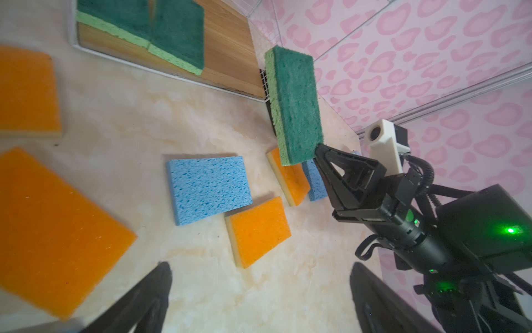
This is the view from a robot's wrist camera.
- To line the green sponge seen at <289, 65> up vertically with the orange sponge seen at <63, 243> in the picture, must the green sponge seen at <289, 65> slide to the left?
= yes
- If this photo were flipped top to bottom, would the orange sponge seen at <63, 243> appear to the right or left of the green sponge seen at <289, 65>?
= left
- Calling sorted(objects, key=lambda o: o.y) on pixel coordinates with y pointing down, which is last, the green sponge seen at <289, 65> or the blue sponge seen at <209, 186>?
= the blue sponge
